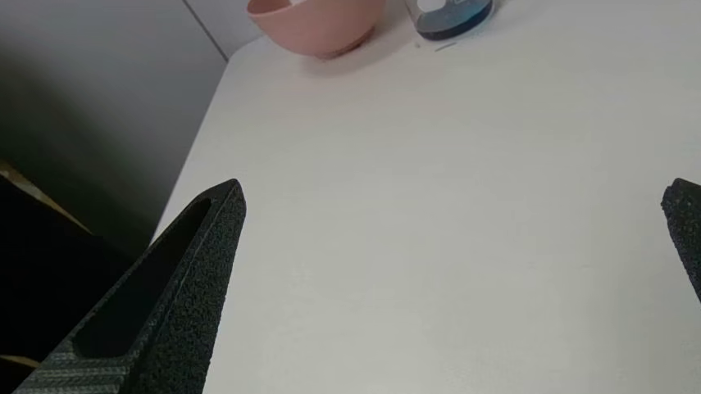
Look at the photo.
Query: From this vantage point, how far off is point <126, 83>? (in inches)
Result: 30.5in
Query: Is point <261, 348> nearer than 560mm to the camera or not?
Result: Yes
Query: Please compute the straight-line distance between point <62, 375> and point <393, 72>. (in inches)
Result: 16.6in
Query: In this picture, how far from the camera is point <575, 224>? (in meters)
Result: 0.259m
